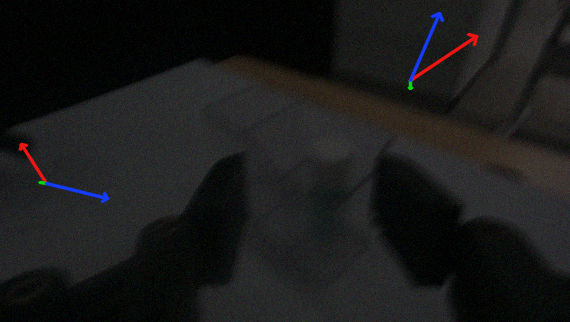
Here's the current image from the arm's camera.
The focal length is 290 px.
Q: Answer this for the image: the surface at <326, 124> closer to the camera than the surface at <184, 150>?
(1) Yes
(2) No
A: 1
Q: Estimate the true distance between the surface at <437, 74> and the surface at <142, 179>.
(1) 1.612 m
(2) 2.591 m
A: 1
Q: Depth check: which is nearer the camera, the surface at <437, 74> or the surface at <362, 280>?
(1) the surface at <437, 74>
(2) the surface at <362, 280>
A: 2
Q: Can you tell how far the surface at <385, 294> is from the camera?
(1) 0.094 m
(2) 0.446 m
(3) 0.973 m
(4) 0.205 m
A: 4
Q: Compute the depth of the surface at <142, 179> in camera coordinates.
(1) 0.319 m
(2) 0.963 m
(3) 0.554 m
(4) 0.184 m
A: 1
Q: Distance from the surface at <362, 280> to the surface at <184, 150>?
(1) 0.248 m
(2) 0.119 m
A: 1
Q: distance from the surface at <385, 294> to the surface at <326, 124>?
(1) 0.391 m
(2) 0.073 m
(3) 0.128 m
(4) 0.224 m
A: 3
